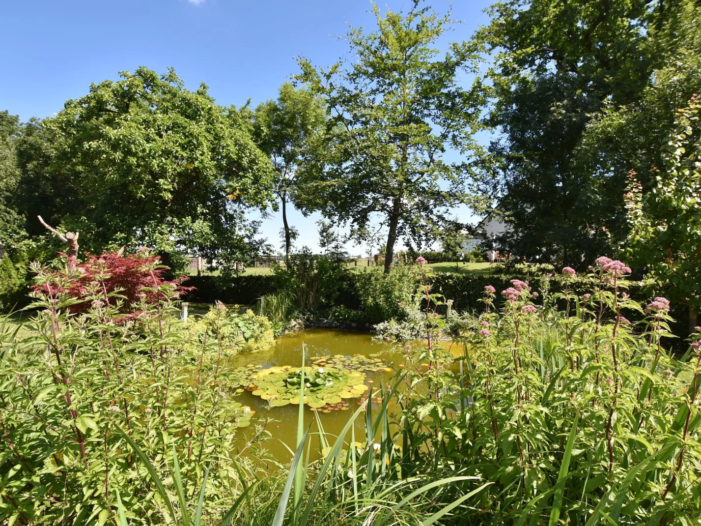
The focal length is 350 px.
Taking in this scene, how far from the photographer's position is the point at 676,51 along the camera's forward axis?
25.4ft

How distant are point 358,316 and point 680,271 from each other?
23.3ft

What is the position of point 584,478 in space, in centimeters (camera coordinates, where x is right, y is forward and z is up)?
(103, 148, -94)

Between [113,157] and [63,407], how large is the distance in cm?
899

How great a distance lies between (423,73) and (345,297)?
25.2ft

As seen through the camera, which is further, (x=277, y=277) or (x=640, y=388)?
(x=277, y=277)

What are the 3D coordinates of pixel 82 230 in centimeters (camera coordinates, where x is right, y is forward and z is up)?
(-699, 933, 85)

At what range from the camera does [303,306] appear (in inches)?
419

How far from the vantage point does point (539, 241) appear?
11783 mm

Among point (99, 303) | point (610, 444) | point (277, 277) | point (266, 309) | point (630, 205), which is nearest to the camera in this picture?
point (610, 444)

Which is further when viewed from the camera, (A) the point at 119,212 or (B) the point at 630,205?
(A) the point at 119,212

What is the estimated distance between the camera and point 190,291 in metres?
12.9

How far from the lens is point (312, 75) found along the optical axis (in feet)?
38.3

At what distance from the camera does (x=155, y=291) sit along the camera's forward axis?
6.26ft

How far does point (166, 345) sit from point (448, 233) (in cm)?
1016

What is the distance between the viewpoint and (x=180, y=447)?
1.75 metres

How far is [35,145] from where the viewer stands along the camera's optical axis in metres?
16.3

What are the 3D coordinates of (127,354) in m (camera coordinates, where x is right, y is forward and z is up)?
(-1.05, 1.69, -0.44)

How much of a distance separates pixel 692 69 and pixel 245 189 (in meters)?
11.1

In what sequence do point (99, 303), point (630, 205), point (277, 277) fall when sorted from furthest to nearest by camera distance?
point (277, 277) > point (630, 205) > point (99, 303)

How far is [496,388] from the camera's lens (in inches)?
63.8

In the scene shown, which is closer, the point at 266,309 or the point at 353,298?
the point at 266,309

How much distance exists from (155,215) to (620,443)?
36.5 ft
